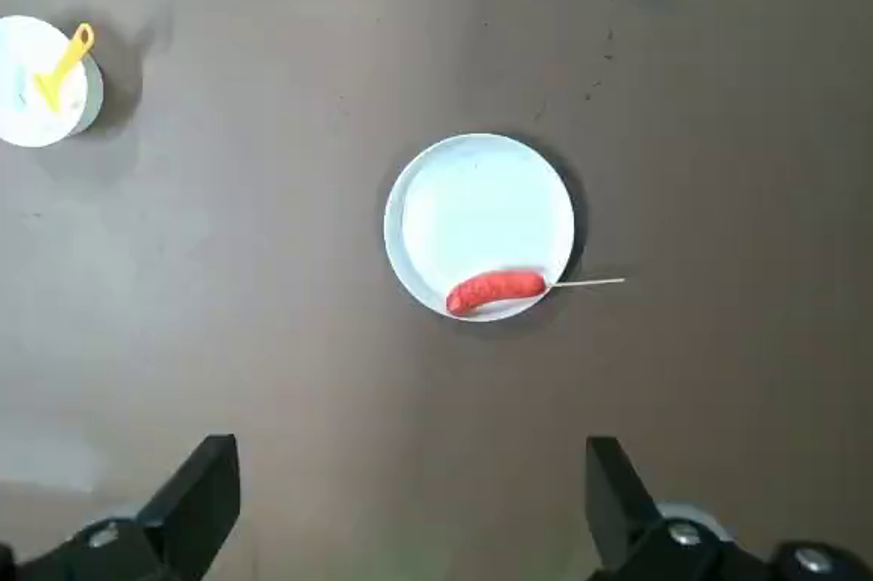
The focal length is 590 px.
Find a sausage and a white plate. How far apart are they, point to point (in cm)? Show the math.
Sausage: pixel (495, 285), depth ≈ 56.7 cm
White plate: pixel (479, 204), depth ≈ 58.1 cm
Difference across the image ≈ 8.1 cm
Depth difference = 58.1 - 56.7 = 1.4 cm
Distance = sqrt(difference across the image^2 + depth difference^2) = sqrt(8.1^2 + 1.4^2) = 8.2 cm
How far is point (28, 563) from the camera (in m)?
0.098
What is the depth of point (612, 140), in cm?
57.0
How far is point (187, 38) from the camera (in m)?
0.575
